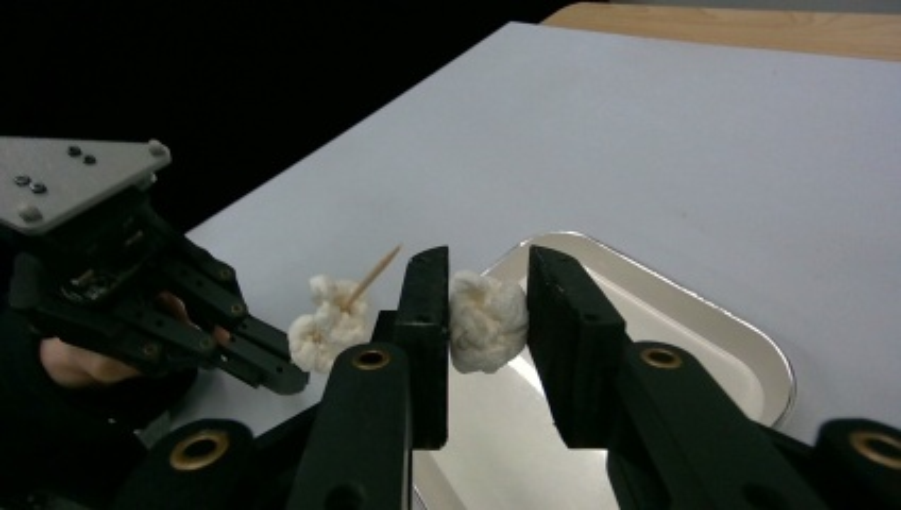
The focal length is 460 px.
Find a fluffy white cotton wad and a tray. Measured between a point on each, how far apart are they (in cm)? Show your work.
Fluffy white cotton wad: at (489, 313), depth ≈ 9.0 cm
Tray: at (504, 466), depth ≈ 20.0 cm
Gap across the image ≈ 8.2 cm
Depth gap = 20.0 − 9.0 = 11.0 cm
Straight-line distance = √(gap across the image² + depth gap²) = √(8.2² + 11.0²) = 13.7 cm
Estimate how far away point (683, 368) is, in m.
0.064
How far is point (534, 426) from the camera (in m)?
0.208
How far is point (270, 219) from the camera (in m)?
0.450
